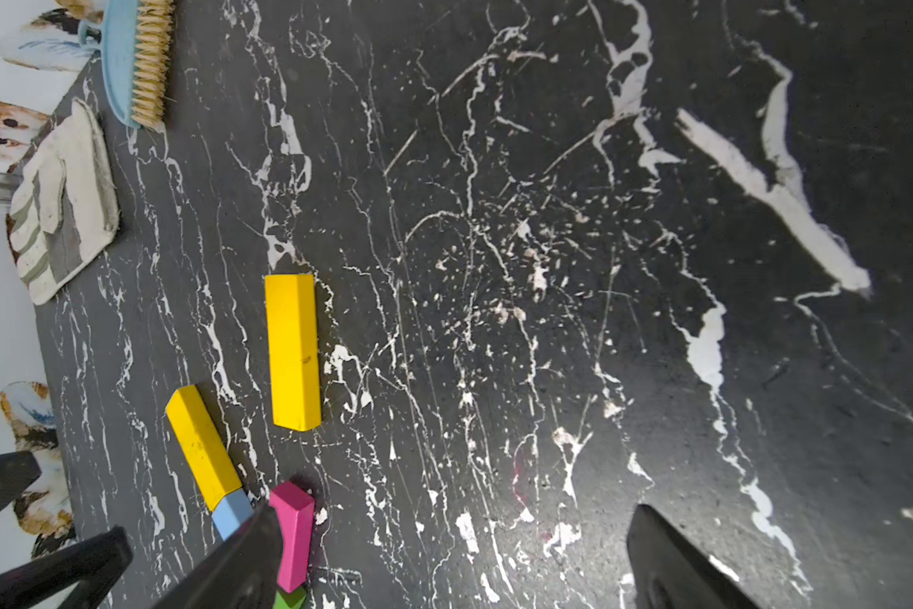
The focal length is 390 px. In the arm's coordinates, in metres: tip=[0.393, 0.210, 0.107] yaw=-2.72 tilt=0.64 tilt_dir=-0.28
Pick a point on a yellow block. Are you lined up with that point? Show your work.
Yellow block: pixel (292, 310)
Spot straight below the gripper: (563, 409)
Error right in the picture ≈ -0.160 m
Error up in the picture ≈ 0.036 m
Picture right, in the arm's axes = (cos(yaw), sin(yaw)) = (cos(-2.72), sin(-2.72)) = (-0.912, -0.409)
Picture up, in the arm's axes = (-sin(yaw), cos(yaw)) = (0.409, -0.912)
Move = error right × picture right + error up × picture up = -0.160 × (-0.912, -0.409) + 0.036 × (0.409, -0.912) = (0.161, 0.033) m
Target = tip + move = (0.393, 0.210) + (0.161, 0.033) = (0.554, 0.243) m
Length of the move = √(0.161² + 0.033²) = 0.164 m
Lined up (within 0.02 m)? 0.164 ≥ 0.02, so no
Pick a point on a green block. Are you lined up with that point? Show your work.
Green block: pixel (288, 602)
Spot straight below the gripper: (563, 409)
Error right in the picture ≈ -0.176 m
Error up in the picture ≈ -0.149 m
Picture right, in the arm's axes = (cos(yaw), sin(yaw)) = (cos(-2.72), sin(-2.72)) = (-0.912, -0.409)
Picture up, in the arm's axes = (-sin(yaw), cos(yaw)) = (0.409, -0.912)
Move = error right × picture right + error up × picture up = -0.176 × (-0.912, -0.409) + (-0.149) × (0.409, -0.912) = (0.100, 0.208) m
Target = tip + move = (0.393, 0.210) + (0.100, 0.208) = (0.493, 0.418) m
Length of the move = √(0.100² + 0.208²) = 0.231 m
Lined up (within 0.02 m)? 0.231 ≥ 0.02, so no
